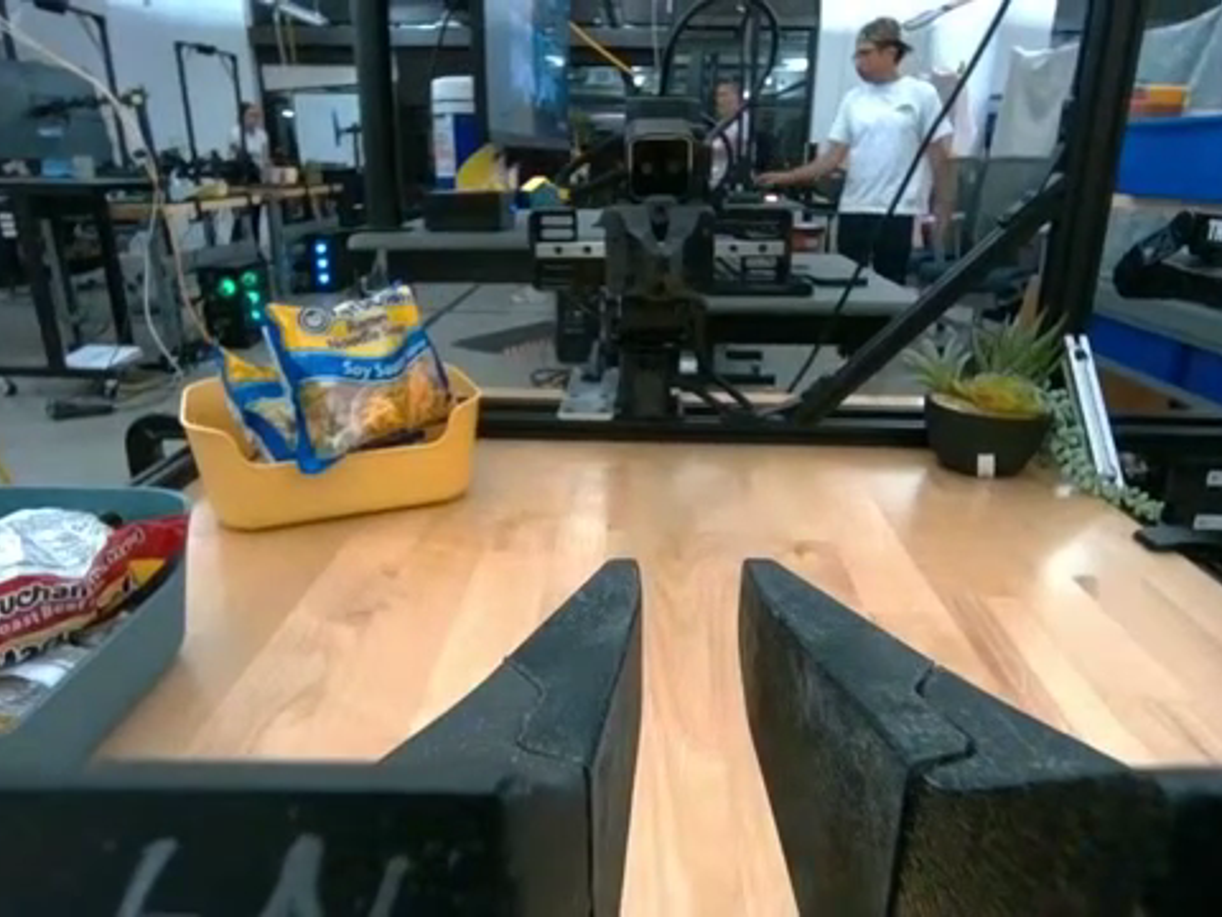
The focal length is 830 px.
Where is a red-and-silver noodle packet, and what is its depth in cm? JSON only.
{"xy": [36, 574], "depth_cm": 33.3}
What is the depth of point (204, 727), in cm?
37.1
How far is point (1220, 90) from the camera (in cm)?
256.7
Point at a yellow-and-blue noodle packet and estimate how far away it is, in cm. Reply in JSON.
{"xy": [365, 373], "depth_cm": 55.4}
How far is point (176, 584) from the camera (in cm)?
40.3
